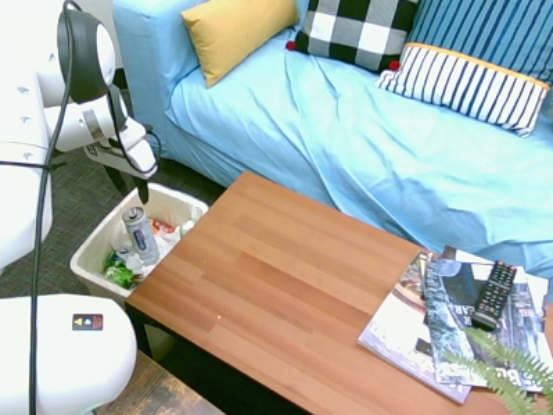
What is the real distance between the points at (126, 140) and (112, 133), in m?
0.07
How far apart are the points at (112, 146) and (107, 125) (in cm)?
11.5
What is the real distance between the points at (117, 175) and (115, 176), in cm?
0.5
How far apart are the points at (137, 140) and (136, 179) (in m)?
0.11
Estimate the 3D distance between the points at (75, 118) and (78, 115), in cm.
0.7
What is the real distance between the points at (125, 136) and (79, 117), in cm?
13.2
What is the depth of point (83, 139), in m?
0.99
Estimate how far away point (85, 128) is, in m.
0.98
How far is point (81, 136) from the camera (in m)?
0.99
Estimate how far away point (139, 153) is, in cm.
110.6
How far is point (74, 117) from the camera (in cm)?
97.2
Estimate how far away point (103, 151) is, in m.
1.18
